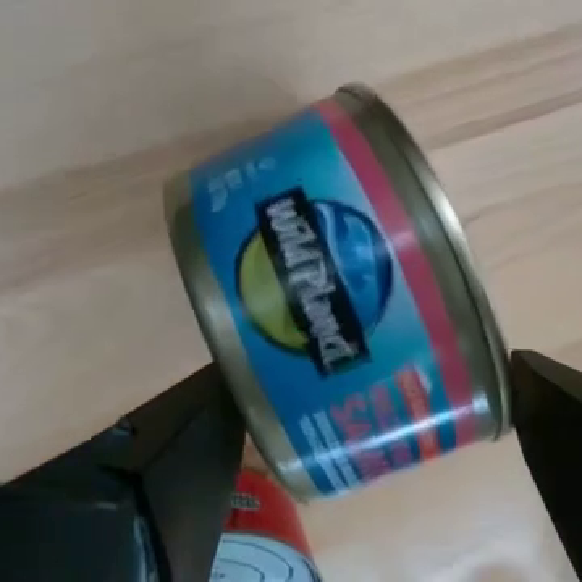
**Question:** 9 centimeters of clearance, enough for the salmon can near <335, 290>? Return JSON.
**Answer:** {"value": true}

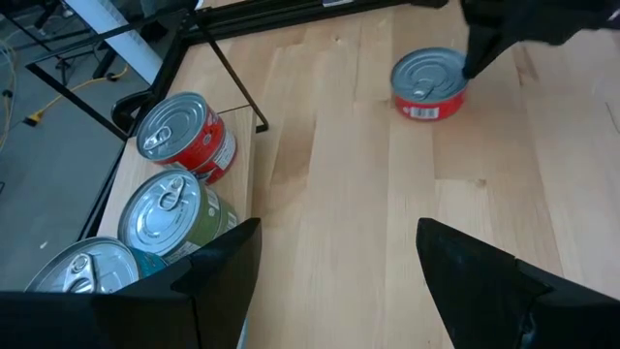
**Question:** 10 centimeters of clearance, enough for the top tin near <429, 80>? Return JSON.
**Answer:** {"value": true}

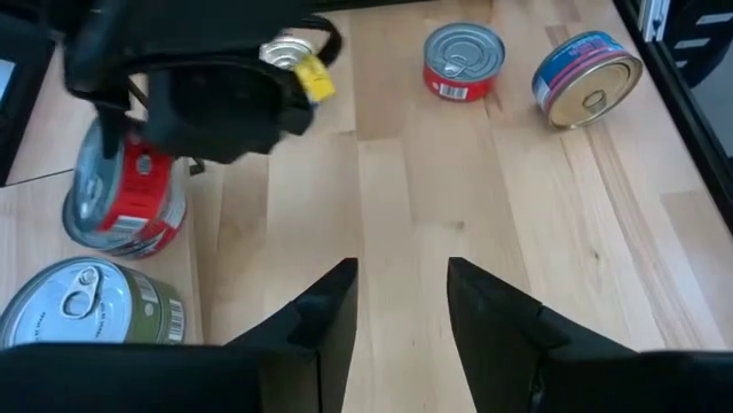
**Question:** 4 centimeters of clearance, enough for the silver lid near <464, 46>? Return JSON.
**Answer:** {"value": false}

